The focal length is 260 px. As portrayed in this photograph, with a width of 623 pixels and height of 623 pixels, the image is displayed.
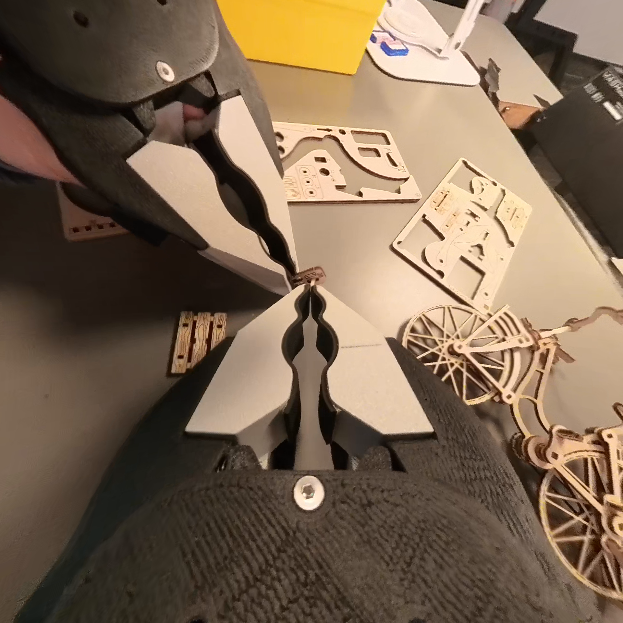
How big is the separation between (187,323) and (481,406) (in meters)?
0.191

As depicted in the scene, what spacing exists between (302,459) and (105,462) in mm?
91

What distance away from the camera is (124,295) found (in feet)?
0.487

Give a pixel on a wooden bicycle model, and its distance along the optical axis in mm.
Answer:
(472, 357), 163 mm

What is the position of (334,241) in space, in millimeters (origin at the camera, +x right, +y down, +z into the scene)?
(17, -53, 198)

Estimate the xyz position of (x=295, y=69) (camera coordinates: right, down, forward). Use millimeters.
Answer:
(-17, -254, 275)

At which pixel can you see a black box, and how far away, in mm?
(590, 168), 343 mm

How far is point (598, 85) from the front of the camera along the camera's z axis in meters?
0.347

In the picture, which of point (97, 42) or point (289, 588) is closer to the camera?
point (289, 588)

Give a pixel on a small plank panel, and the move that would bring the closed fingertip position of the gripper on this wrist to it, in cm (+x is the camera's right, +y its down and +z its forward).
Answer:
[199, 340], offset (-6.2, 3.0, -0.8)

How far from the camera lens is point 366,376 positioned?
0.080 meters

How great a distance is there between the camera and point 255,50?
255mm

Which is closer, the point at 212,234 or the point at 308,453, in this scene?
the point at 212,234

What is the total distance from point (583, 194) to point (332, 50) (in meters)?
0.363

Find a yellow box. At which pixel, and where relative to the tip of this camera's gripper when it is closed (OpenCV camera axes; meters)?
[303,30], offset (-0.007, -0.251, 0.093)

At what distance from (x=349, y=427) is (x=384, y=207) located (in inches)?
8.03

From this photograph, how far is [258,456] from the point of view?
0.072 m

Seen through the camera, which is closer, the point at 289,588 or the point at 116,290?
the point at 289,588

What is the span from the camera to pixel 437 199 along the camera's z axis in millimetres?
241

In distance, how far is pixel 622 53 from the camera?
2.675 metres

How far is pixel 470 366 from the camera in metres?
0.168
